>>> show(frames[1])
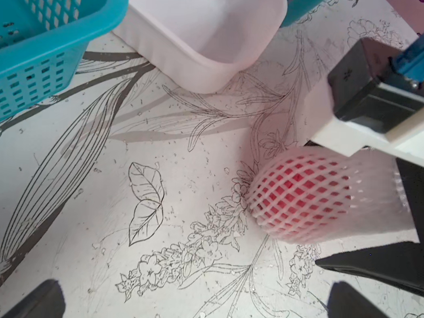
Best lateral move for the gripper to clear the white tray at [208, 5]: left.
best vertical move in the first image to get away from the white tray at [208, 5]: down
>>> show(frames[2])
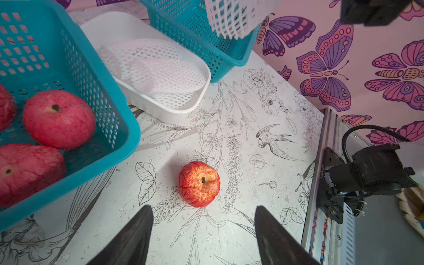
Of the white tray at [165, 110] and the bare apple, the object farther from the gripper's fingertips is the white tray.
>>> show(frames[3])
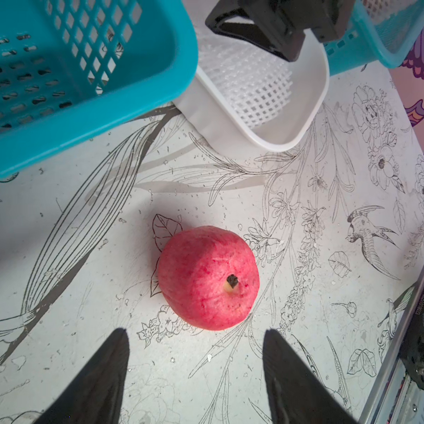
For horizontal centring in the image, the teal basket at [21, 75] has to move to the right.
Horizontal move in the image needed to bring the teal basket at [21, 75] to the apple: right.
